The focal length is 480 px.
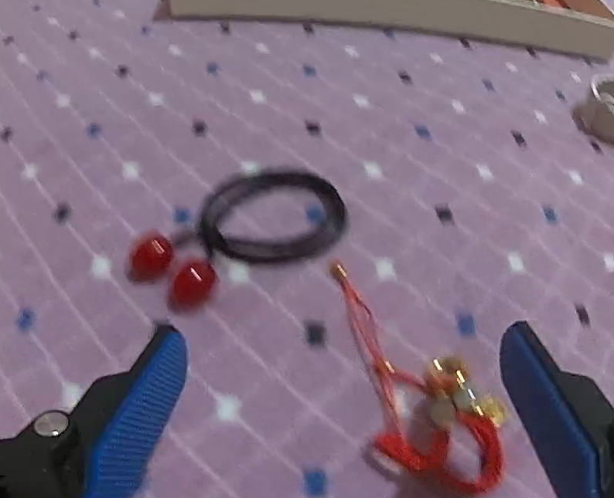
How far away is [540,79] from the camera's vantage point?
270 millimetres

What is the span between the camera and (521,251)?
18.3 cm

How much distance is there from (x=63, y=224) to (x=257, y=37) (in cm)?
16.6

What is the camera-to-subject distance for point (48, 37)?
10.47 inches

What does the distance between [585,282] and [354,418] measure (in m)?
0.11

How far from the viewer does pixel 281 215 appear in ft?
0.62

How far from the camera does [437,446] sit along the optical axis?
0.14 m

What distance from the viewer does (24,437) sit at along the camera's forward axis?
0.07 m

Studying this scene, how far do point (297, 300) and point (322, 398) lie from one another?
0.04 metres

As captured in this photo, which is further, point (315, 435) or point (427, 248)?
point (427, 248)

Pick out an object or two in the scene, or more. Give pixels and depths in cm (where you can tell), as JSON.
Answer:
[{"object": "red cord charm", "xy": [437, 421]}, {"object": "black hair tie", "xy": [274, 216]}, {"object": "purple bedspread", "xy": [31, 123], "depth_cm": 21.3}]

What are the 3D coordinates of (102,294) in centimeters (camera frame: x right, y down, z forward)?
(-7.5, 1.8, 16.3)

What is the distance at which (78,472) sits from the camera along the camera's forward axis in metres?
0.07

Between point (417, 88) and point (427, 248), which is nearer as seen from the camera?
point (427, 248)

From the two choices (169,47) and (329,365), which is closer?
(329,365)

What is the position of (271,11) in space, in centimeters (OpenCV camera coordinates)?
(-2.5, -15.0, 27.7)

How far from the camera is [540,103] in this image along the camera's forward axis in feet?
0.83

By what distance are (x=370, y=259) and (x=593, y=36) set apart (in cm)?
26.5
